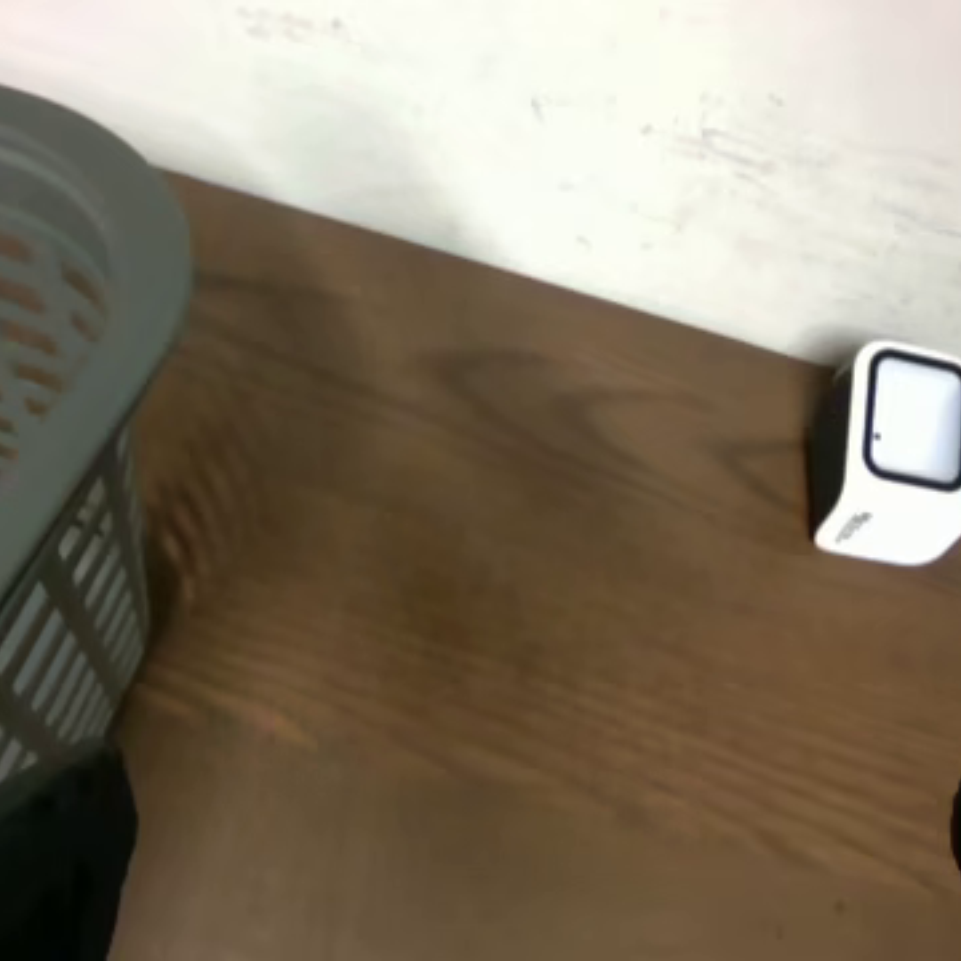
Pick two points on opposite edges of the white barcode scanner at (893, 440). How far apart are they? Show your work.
Real size: about 13.8 cm
Endpoints: (887, 561), (899, 345)
Size in the image = sqrt((899 - 887)^2 + (561 - 345)^2) = 216 px
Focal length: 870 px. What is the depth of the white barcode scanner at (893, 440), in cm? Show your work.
Distance = focal length * real size / size in the image = 870 * 13.8 / 216 = 55.6 cm
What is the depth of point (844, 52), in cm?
45.3
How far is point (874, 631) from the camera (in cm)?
54.8
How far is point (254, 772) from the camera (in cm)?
43.4
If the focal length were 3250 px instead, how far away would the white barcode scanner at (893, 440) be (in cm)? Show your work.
Distance = focal length * real size / size in the image = 3250 * 13.8 / 216 = 207.6 cm
